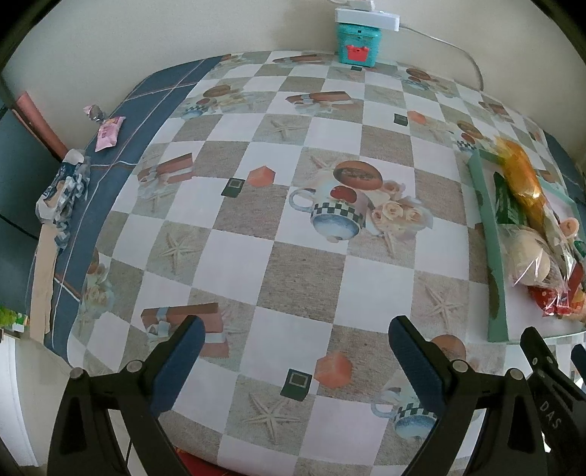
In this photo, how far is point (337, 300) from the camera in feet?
0.602

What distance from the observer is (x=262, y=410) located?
5.80 inches

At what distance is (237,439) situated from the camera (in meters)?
0.135

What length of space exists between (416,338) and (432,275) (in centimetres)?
12.8

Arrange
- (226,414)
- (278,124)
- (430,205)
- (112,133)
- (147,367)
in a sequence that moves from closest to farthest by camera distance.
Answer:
(147,367) → (226,414) → (430,205) → (278,124) → (112,133)

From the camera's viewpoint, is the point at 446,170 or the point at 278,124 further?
the point at 278,124

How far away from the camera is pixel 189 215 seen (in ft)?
0.755

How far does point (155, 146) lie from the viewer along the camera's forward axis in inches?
11.44

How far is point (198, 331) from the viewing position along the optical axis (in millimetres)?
97

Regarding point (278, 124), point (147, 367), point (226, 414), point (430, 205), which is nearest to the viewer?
point (147, 367)

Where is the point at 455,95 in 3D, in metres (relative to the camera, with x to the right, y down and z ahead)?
(0.309, -0.283, 0.301)

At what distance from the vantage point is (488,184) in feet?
0.700

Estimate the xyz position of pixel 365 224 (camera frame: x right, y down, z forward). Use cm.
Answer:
(6.8, -1.3, 20.8)

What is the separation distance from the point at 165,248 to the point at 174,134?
19.1 centimetres

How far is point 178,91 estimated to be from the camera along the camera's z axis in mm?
360

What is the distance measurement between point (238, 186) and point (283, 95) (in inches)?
7.00

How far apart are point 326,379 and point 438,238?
166 millimetres

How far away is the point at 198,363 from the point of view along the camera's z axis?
16.7 centimetres

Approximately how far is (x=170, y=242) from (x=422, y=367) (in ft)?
0.777

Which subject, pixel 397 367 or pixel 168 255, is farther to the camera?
pixel 168 255

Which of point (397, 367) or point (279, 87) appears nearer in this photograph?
point (397, 367)

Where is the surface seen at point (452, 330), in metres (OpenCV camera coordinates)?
(0.144, 0.081, 0.160)

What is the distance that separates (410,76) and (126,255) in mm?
542
